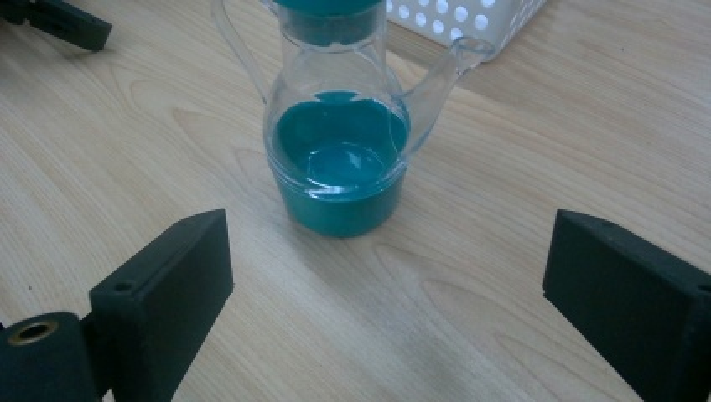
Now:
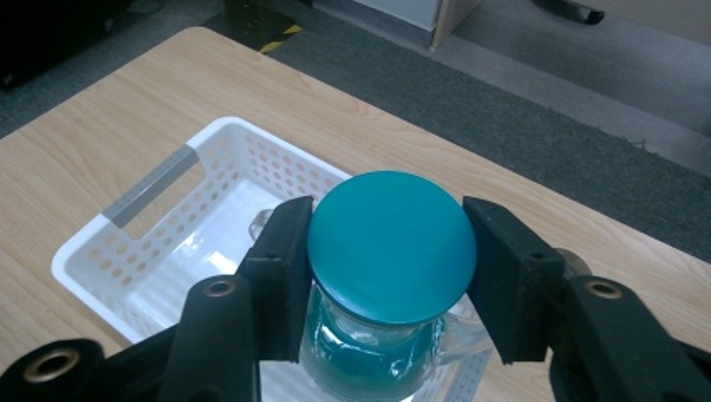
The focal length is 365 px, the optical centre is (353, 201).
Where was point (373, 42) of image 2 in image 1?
out of view
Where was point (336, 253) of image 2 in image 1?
out of view
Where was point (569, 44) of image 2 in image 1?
out of view
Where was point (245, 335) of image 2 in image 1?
on the gripper
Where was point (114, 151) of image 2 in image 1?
out of view
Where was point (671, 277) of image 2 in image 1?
out of view
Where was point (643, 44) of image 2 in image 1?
out of view
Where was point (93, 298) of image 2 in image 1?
out of view
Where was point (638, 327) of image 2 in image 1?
on the gripper
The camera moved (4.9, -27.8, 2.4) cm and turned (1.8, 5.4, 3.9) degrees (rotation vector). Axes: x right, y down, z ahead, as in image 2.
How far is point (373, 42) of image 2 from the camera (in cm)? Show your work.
Same point in image 1: out of view, so can't triangulate
Estimated depth ≈ 149.6 cm
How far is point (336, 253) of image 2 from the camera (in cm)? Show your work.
Same point in image 1: out of view, so can't triangulate
Estimated depth ≈ 8.2 cm
